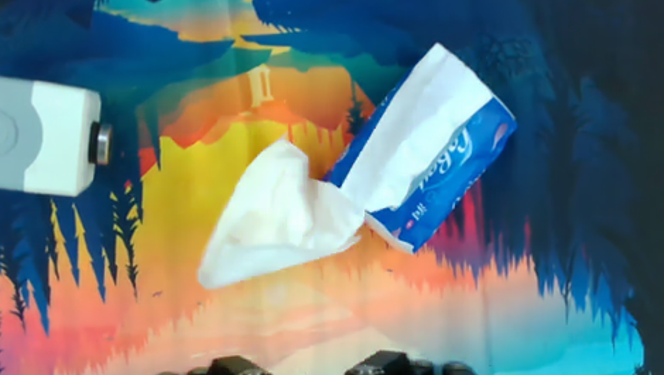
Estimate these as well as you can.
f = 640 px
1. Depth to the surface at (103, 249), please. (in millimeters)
~493 mm.
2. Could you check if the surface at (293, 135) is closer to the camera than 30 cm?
No.
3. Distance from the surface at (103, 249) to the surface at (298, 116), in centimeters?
~19 cm.
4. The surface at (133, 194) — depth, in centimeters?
~49 cm.
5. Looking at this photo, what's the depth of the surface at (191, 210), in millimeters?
~506 mm.
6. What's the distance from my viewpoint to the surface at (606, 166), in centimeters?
~60 cm.
